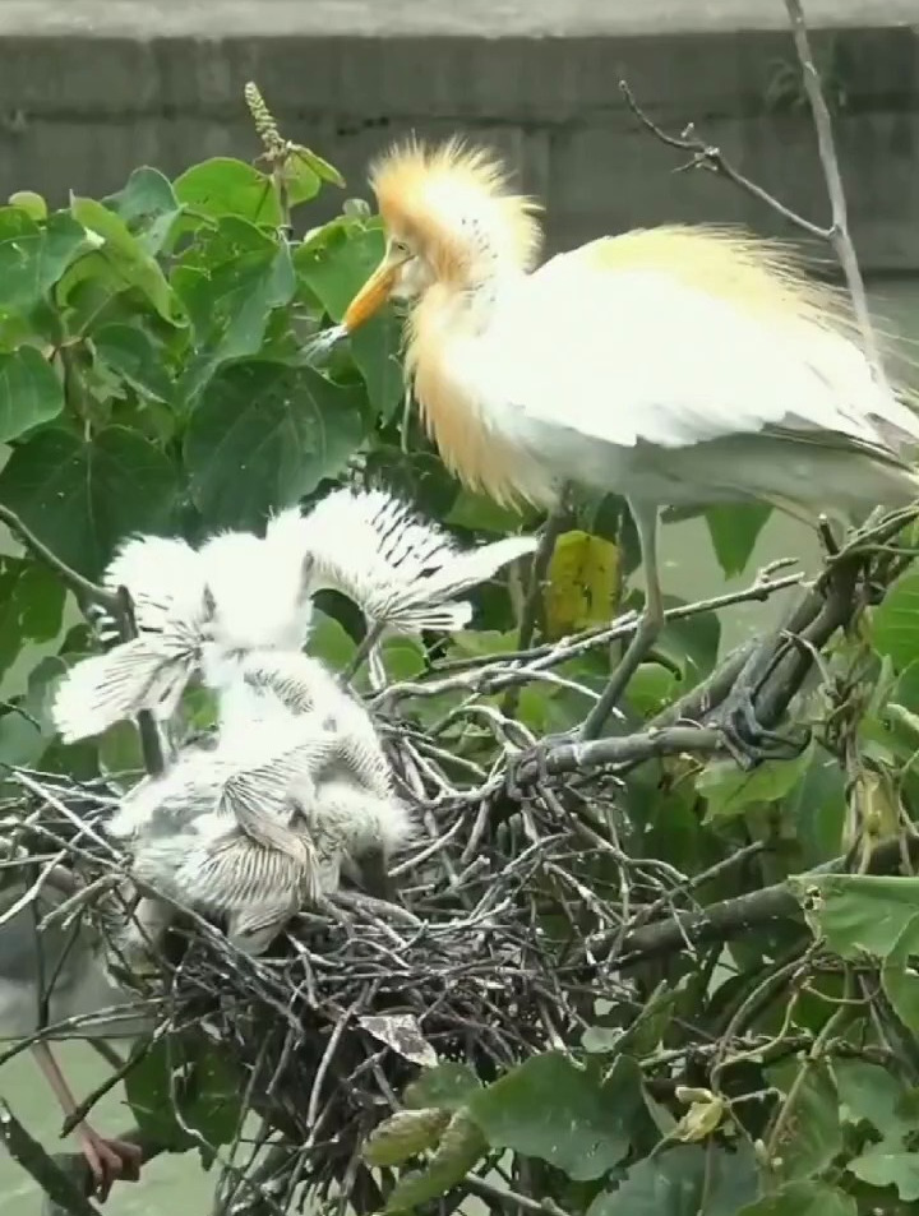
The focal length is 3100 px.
[request] Compute the real length of the branch near (719, 165). Give it in meters.
[reply] 0.15
[request] Is the fluffy white chick near (263, 803)'s width bigger than 0.3 meters?
[reply] No.
[request] Checking: how far is the branch near (719, 165) from my camera right now (meters)?
[reply] 1.73
[request] What's the range from the camera to the fluffy white chick near (263, 803) (meters)?
[reply] 1.70
